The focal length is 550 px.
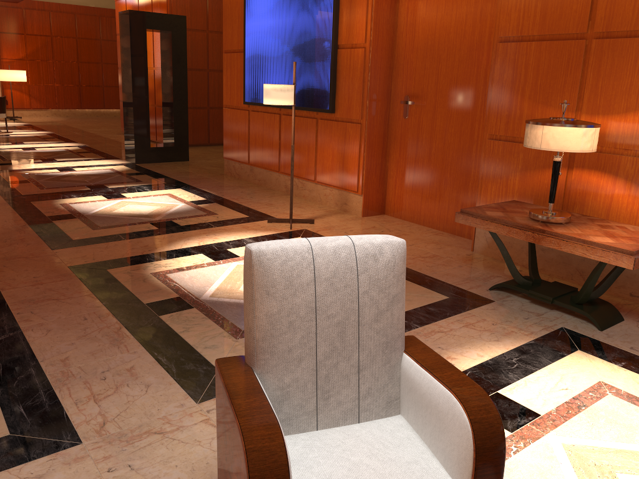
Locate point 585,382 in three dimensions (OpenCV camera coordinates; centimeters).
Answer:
(139, 86, 288)

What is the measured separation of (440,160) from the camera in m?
5.70

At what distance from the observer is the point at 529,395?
2.73m

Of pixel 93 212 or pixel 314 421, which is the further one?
pixel 93 212

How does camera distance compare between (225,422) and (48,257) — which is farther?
(48,257)

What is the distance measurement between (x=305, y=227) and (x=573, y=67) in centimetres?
287

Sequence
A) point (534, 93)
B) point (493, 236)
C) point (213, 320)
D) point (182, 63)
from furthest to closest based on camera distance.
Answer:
point (182, 63), point (534, 93), point (493, 236), point (213, 320)

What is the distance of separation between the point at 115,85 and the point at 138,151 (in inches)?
476

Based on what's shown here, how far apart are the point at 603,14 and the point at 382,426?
3483 millimetres

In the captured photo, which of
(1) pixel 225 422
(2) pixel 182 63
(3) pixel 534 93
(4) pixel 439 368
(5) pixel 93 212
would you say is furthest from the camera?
(2) pixel 182 63

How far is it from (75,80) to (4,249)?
54.2ft

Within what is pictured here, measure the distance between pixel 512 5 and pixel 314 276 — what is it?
3.66 metres

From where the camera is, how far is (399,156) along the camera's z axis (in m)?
6.15

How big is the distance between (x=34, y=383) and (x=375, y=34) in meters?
4.61

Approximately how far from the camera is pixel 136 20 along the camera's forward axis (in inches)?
353

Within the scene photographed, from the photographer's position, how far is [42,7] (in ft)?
59.7

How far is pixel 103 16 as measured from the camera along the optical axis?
19.4 meters

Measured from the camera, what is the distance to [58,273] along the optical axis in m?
4.16

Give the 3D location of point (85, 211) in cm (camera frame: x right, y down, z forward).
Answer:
(-258, -7, 608)

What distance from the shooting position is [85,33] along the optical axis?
19132 mm

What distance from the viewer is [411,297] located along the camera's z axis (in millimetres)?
3948

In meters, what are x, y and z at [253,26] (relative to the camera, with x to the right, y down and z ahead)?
(-0.89, -2.57, 7.44)
